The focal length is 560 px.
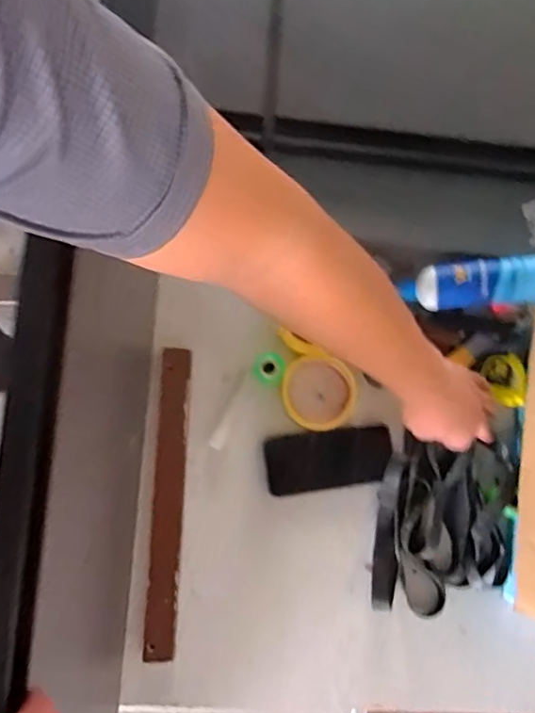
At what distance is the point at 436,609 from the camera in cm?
64.3

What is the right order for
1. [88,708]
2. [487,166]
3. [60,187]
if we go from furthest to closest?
[487,166] > [88,708] > [60,187]

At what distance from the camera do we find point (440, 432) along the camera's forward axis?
566 mm

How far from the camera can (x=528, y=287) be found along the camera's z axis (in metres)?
0.67

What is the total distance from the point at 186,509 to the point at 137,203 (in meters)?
0.48

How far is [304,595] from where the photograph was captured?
672 mm

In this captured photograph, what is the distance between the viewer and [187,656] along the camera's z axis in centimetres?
64.8

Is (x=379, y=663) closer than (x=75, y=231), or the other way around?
(x=75, y=231)

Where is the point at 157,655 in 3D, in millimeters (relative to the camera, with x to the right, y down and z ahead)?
(-124, 341, 635)

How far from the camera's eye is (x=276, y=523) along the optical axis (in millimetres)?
682

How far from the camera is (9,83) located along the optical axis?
0.664 ft

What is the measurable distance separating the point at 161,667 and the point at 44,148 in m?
0.60

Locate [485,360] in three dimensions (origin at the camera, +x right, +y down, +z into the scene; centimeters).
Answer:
(27.9, 0.5, 69.5)

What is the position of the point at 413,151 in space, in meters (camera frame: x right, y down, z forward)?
(0.178, -0.247, 0.684)

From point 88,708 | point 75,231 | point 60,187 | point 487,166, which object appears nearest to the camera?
point 60,187

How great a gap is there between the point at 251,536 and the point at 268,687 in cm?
17.8

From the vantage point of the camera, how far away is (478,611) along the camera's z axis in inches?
26.90

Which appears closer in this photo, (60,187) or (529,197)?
(60,187)

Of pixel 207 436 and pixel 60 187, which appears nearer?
pixel 60 187

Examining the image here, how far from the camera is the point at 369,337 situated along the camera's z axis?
41.7cm

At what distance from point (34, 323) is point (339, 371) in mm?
405

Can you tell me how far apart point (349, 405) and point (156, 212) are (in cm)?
47.1

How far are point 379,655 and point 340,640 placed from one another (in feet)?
0.17
